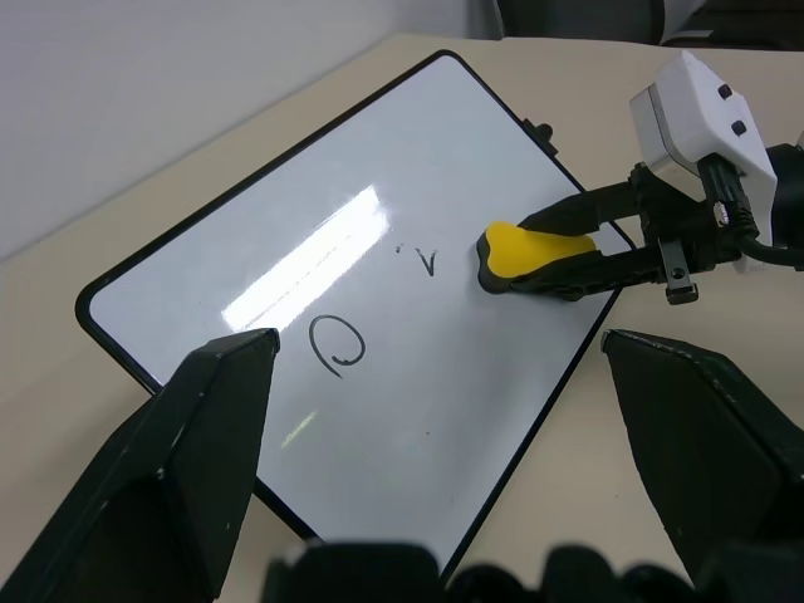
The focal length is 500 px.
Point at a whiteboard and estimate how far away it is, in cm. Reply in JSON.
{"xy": [392, 445], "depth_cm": 23.2}
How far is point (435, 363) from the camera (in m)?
0.25
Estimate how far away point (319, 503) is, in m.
0.21
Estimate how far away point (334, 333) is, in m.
0.24
